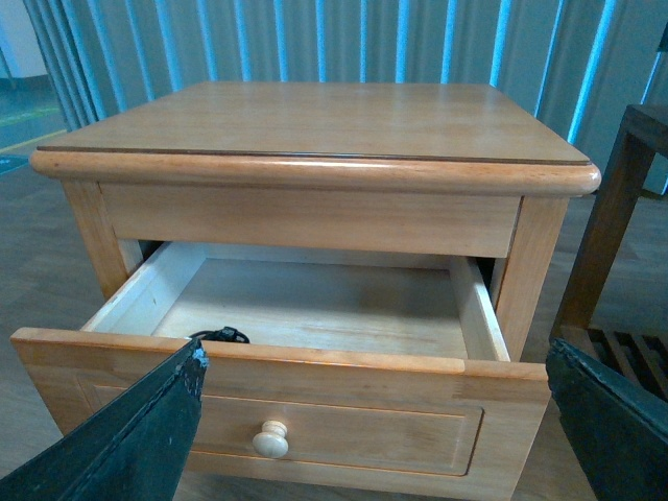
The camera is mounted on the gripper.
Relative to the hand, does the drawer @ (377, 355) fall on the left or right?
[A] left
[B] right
[B]
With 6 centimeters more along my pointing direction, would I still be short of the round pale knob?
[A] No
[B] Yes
[B]
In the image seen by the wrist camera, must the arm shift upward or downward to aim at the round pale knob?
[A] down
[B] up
[A]
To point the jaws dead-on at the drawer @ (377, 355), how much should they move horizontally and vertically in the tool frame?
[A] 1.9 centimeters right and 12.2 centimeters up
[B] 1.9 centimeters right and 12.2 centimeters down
[B]
